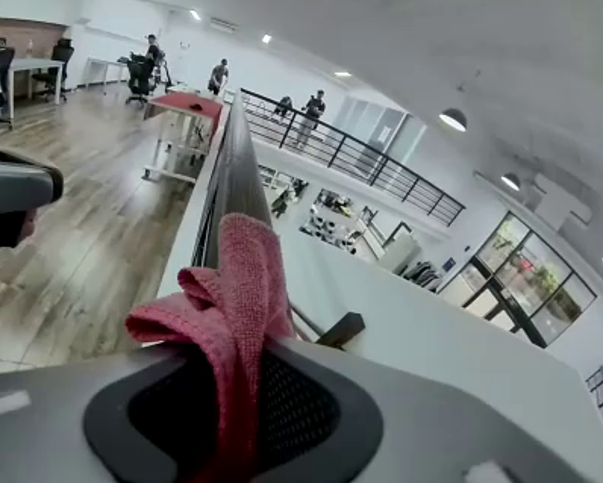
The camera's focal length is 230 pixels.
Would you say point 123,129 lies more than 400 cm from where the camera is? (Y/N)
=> N
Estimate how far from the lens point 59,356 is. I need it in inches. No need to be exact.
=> 21 in
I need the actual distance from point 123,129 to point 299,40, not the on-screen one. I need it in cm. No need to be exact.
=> 351 cm
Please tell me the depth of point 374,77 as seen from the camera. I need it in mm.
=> 4017 mm
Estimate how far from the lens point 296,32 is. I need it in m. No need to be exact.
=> 3.25 m
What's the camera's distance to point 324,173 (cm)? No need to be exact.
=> 477 cm
